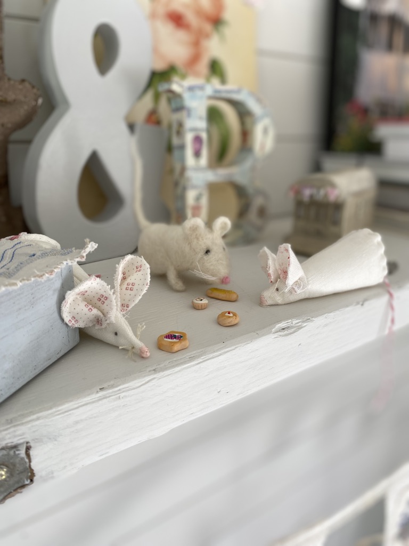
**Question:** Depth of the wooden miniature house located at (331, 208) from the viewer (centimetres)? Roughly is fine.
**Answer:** 54 cm

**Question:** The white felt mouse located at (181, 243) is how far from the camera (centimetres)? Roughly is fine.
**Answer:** 41 cm

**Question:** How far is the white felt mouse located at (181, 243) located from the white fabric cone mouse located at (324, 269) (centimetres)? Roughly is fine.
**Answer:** 10 cm

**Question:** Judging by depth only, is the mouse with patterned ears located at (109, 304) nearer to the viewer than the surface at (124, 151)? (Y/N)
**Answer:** Y

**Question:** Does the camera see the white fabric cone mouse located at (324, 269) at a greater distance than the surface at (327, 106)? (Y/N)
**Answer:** N

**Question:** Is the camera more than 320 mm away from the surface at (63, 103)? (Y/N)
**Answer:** Y

